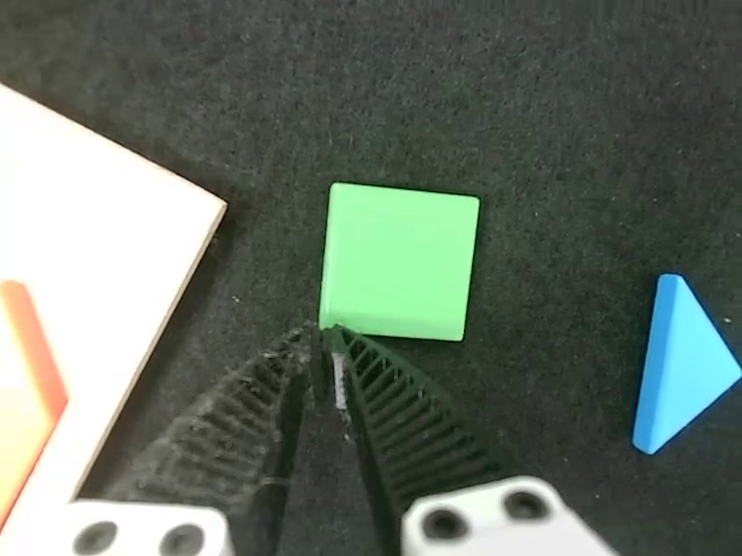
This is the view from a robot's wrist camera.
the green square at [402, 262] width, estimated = 0.04 m
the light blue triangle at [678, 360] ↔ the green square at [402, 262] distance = 0.08 m
